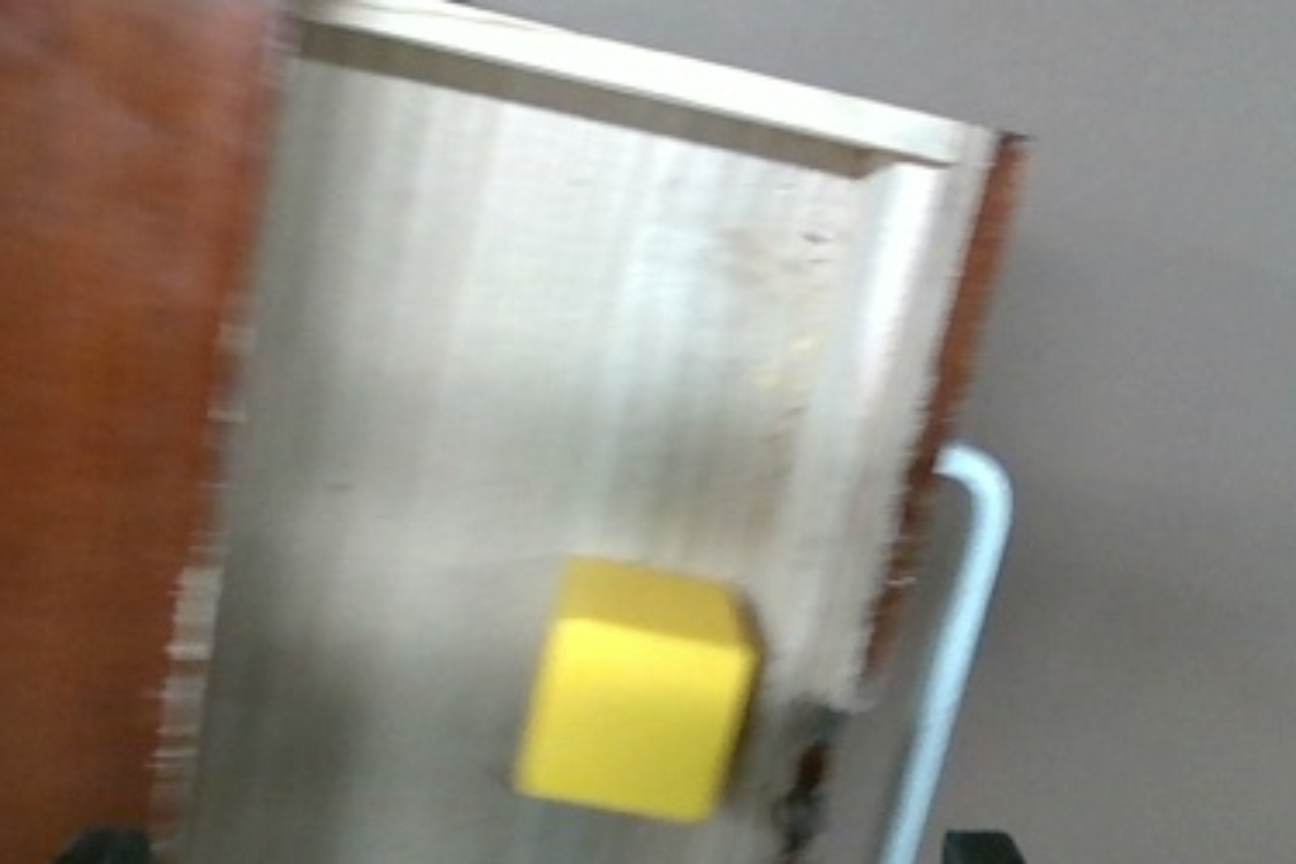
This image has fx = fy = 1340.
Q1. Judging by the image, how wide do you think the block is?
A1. About 2.1 inches across.

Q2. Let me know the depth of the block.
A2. About 13.2 inches from the camera.

